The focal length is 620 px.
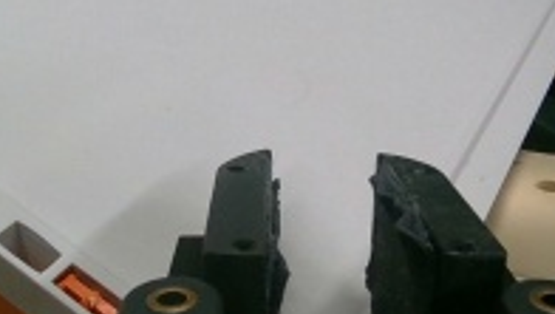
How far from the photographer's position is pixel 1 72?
0.11m

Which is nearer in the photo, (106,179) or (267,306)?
(267,306)

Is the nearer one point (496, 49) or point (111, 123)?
point (111, 123)

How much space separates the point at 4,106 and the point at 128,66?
1.15 inches

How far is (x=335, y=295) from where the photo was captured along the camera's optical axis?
0.10 m

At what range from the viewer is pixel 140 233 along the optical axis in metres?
0.10

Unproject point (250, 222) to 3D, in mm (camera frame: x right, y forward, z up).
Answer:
(-3, 78, -8)

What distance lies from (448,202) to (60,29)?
0.09m

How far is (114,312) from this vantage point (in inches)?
3.57

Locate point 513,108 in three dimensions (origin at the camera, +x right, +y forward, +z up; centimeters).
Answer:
(6.0, 15.9, 1.2)

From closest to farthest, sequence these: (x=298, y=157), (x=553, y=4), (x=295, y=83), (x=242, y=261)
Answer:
(x=242, y=261) < (x=298, y=157) < (x=295, y=83) < (x=553, y=4)

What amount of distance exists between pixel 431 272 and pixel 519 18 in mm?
150

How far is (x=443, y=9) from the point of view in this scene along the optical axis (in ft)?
0.62

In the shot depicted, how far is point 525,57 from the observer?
179mm

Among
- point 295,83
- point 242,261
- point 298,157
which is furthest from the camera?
point 295,83

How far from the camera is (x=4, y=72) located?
11.4 centimetres

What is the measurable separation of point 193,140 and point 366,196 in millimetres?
35

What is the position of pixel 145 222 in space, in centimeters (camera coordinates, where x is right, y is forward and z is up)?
(-2.2, 10.0, -1.1)

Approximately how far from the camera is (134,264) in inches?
3.66

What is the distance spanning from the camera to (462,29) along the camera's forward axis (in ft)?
0.60

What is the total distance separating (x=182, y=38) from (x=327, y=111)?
0.04 metres

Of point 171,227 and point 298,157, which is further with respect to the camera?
point 298,157
